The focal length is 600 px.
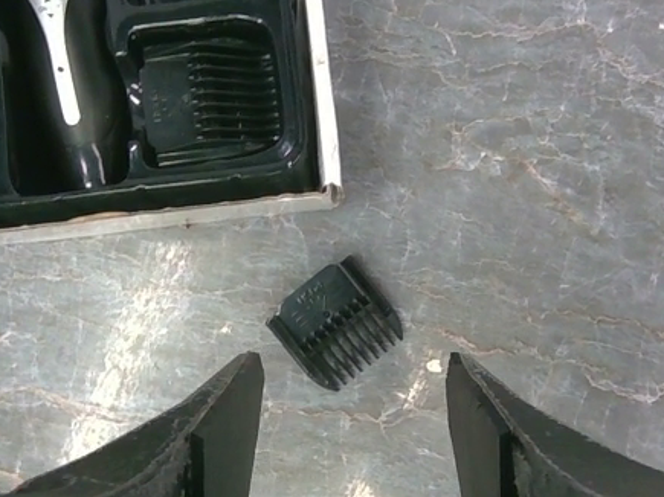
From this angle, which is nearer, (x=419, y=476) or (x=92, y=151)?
(x=92, y=151)

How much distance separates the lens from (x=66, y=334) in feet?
0.920

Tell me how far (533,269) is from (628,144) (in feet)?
0.245

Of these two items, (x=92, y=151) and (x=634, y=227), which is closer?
(x=92, y=151)

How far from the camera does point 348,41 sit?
0.283 meters

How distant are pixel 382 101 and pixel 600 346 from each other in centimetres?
15.5

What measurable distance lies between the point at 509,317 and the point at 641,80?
0.424 ft

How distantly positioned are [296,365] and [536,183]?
5.55 inches

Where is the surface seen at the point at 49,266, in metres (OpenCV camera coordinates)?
(-0.131, 0.009, 0.282)

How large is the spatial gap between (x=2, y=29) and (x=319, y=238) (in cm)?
14.9

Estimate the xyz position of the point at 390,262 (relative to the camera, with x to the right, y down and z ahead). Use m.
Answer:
(0.027, 0.007, 0.278)

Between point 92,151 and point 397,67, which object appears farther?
point 397,67

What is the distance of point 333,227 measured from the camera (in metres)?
0.280

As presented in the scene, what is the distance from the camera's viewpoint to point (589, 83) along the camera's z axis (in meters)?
0.279

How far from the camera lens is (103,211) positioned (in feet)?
0.754

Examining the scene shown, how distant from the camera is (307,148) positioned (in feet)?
0.747

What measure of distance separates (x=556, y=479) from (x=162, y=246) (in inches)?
9.36

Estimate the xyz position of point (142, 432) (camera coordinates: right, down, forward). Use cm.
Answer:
(-3.0, 3.0, 9.6)

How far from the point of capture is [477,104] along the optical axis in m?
0.280

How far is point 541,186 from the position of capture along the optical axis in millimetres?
278

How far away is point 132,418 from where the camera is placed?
10.94 inches
